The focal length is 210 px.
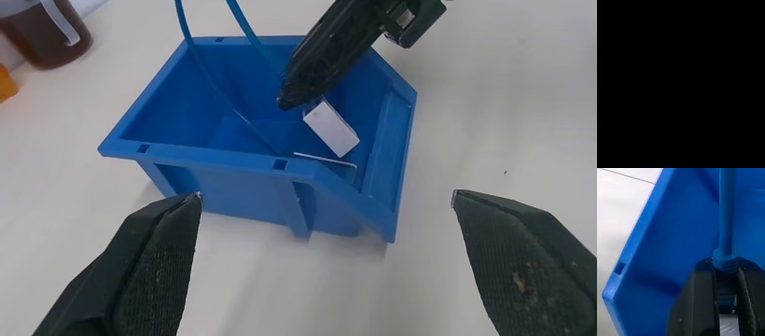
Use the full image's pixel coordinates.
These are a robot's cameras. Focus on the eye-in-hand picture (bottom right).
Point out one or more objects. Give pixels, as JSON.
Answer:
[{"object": "cable", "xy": [726, 181]}]

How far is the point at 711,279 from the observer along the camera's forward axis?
7.2cm

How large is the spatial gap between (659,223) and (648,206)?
0.048ft

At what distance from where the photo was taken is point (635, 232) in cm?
14.6

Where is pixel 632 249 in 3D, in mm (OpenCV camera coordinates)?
(-31, -1, 139)

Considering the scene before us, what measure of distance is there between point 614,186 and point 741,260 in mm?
325

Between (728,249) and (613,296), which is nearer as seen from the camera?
(728,249)

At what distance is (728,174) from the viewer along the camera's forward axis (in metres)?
0.06

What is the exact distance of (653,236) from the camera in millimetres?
147

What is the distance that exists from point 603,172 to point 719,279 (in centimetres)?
37.6

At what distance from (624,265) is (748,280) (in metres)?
0.09

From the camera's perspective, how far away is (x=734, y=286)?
85 mm

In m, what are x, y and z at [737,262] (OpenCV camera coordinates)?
(0.022, 0.004, 0.081)

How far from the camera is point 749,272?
2.92 inches

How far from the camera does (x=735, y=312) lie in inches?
3.51

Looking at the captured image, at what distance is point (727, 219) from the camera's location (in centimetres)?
7.4
